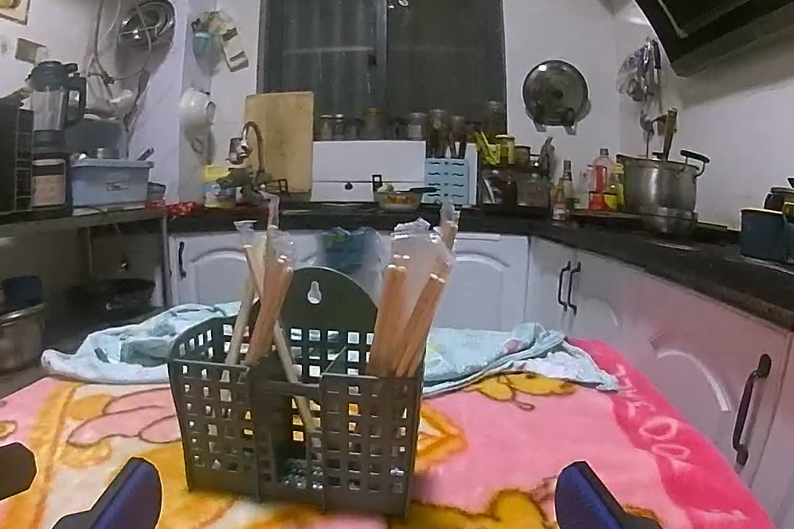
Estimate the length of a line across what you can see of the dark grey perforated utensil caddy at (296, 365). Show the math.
True size ≈ 17.3 cm
Edges: (285, 500), (304, 269)
Apparent size = sqrt((304 - 285)^2 + (500 - 269)^2) = 232 px
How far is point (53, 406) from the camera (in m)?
0.481
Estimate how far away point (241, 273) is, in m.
1.651
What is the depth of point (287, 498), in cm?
33.9
